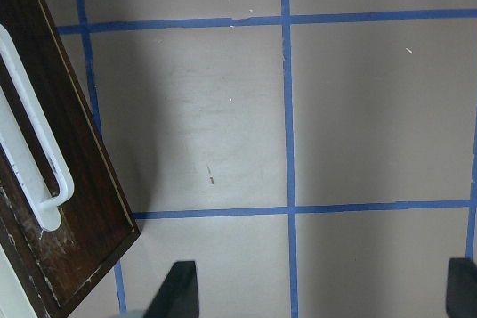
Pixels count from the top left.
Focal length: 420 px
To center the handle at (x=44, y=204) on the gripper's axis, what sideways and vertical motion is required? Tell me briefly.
It's 22.9 cm left and 3.5 cm down.
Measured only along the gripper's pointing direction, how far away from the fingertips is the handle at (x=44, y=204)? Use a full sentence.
Measured along the approach axis, the fingertips are short of the handle at (x=44, y=204) by 19.0 cm.
